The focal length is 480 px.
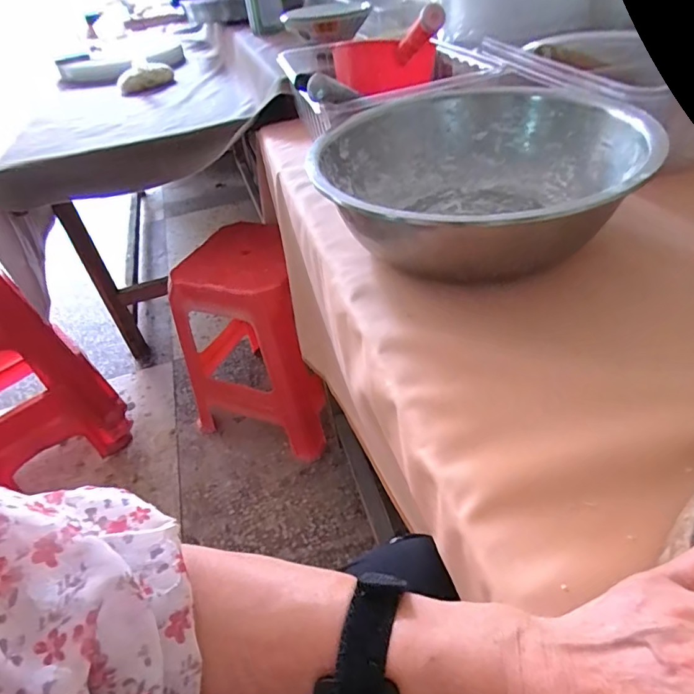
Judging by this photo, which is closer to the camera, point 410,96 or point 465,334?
point 465,334

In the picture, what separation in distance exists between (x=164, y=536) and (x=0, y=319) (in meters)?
1.056

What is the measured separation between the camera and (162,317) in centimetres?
173.8

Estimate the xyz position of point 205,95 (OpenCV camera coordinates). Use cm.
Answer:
(-36.6, -65.0, 123.4)

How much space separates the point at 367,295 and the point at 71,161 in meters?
0.828

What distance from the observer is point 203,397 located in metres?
1.297

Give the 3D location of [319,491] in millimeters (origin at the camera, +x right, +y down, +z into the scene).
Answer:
(-65, 342, 1131)

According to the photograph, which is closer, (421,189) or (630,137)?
(630,137)

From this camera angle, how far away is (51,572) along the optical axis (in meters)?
0.186

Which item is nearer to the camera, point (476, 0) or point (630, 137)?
point (630, 137)

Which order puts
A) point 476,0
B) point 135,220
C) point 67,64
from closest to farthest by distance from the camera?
point 476,0 → point 67,64 → point 135,220

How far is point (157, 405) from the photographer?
1385 millimetres

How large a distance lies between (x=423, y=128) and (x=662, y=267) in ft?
1.107

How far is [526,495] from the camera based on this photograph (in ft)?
1.000

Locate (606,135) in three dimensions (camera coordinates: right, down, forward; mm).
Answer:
(280, -228, 514)

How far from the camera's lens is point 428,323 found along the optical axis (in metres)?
0.446

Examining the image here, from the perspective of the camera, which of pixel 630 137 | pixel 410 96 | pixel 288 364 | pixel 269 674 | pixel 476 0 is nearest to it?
pixel 269 674

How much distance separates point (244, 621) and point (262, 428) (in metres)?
1.082

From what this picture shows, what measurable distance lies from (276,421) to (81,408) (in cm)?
48.4

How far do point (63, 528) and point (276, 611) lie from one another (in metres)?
0.098

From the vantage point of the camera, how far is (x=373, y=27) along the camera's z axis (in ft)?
3.397

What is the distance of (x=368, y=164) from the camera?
612 millimetres

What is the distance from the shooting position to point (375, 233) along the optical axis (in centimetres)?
45.8
